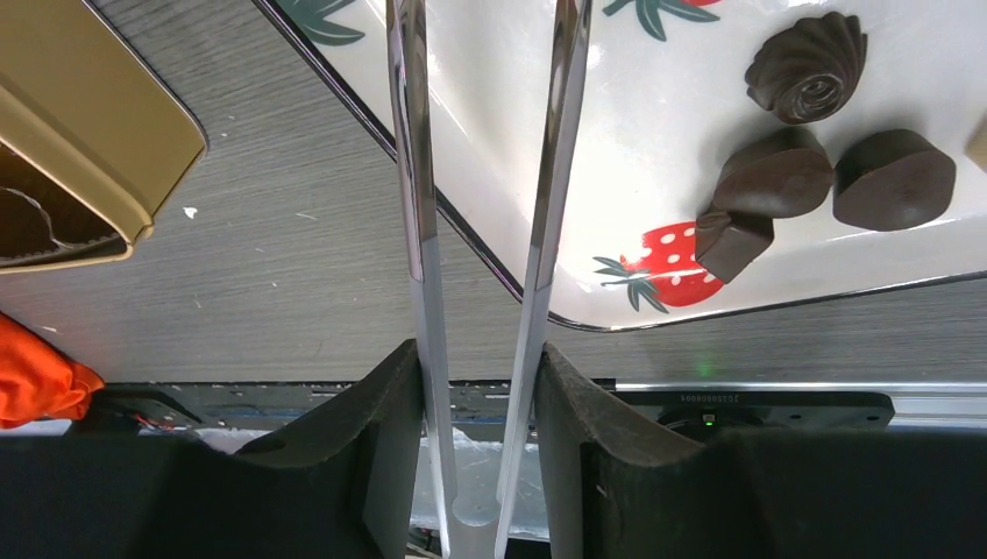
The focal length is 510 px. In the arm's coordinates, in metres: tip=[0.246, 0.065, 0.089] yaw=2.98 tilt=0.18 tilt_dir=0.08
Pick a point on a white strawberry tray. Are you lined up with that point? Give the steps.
White strawberry tray: at (673, 115)
Where the gripper would land: (513, 175)
Error right in the picture ≈ 0.052 m
Error up in the picture ≈ 0.033 m
Picture right, in the arm's axes = (cos(yaw), sin(yaw)) = (cos(2.98), sin(2.98)) = (-0.987, 0.161)
Picture up, in the arm's axes = (-sin(yaw), cos(yaw)) = (-0.161, -0.987)
Move = error right × picture right + error up × picture up = 0.052 × (-0.987, 0.161) + 0.033 × (-0.161, -0.987) = (-0.057, -0.024) m
New position = tip + move = (0.246, 0.065) + (-0.057, -0.024) = (0.189, 0.041) m
Distance to move = √((-0.057)² + (-0.024)²) = 0.062 m
Lined up (within 0.02 m)? 0.062 ≥ 0.02, so no
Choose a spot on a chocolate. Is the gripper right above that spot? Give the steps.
Chocolate: at (895, 174)
Where the gripper would land: (513, 175)
Error right in the picture ≈ 0.116 m
Error up in the picture ≈ 0.032 m
Picture right, in the arm's axes = (cos(yaw), sin(yaw)) = (cos(2.98), sin(2.98)) = (-0.987, 0.161)
Picture up, in the arm's axes = (-sin(yaw), cos(yaw)) = (-0.161, -0.987)
Move = error right × picture right + error up × picture up = 0.116 × (-0.987, 0.161) + 0.032 × (-0.161, -0.987) = (-0.120, -0.013) m
New position = tip + move = (0.246, 0.065) + (-0.120, -0.013) = (0.126, 0.052) m
Distance to move = √((-0.120)² + (-0.013)²) = 0.121 m
Lined up (within 0.02 m)? 0.121 ≥ 0.02, so no
